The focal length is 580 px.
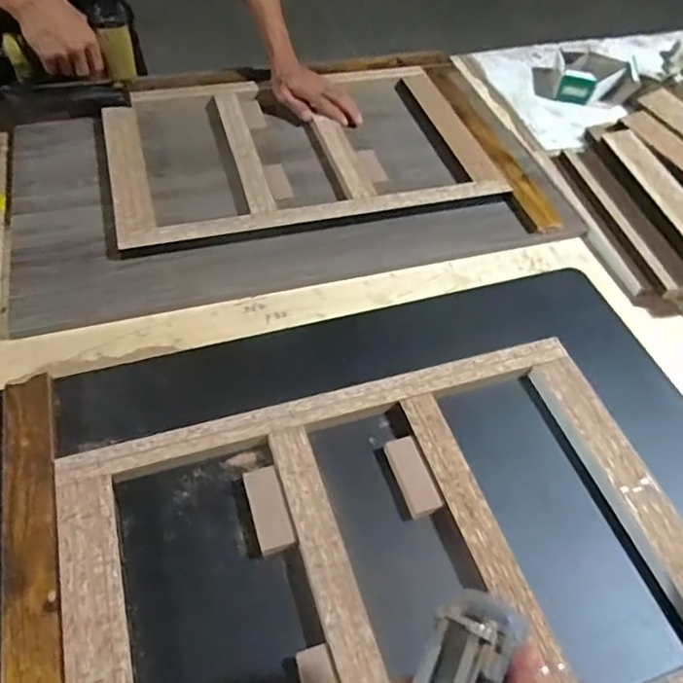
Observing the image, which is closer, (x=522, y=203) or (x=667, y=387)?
(x=667, y=387)

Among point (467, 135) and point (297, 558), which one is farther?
point (467, 135)

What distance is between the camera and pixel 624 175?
869 mm

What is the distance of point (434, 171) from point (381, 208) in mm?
136

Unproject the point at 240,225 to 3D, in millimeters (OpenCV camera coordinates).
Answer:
(-137, -158, 794)

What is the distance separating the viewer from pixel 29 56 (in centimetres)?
84.7

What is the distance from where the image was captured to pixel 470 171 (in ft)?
2.962

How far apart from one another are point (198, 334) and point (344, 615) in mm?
378

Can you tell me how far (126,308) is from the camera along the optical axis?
29.00 inches

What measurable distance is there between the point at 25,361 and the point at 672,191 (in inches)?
33.95

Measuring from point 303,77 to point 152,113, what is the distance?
25.6 cm

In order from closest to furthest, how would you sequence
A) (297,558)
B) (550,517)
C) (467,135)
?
(297,558) → (550,517) → (467,135)

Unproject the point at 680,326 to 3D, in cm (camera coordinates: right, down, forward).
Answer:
(45.5, -2.0, 78.5)

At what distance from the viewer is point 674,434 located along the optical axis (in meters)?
0.658

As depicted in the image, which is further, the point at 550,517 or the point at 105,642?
the point at 550,517

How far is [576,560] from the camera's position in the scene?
0.576 meters

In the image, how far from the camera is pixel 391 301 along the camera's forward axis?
77.1cm

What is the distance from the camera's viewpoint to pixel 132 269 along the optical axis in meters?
0.763

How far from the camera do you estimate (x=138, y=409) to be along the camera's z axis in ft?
2.145

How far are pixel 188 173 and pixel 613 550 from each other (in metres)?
0.742

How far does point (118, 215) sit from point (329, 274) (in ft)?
0.976

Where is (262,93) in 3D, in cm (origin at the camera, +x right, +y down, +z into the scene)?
(-13.6, -42.5, 100.3)

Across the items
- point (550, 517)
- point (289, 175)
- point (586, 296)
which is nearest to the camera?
point (550, 517)
